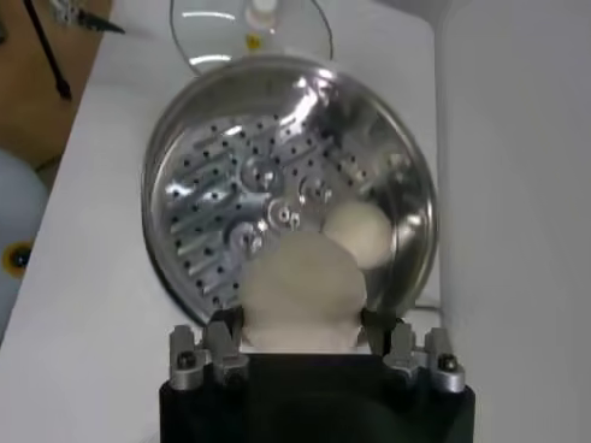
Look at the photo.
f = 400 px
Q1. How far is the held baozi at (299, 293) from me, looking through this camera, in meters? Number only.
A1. 0.229

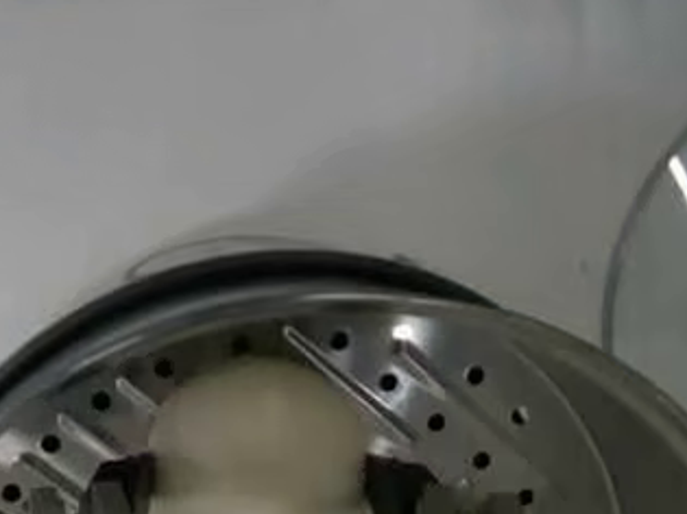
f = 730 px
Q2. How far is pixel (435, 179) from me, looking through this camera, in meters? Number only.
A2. 0.427

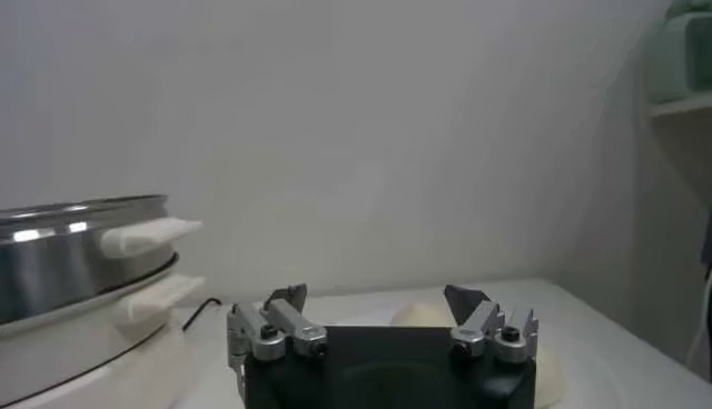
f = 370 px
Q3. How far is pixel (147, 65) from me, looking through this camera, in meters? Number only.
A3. 0.586

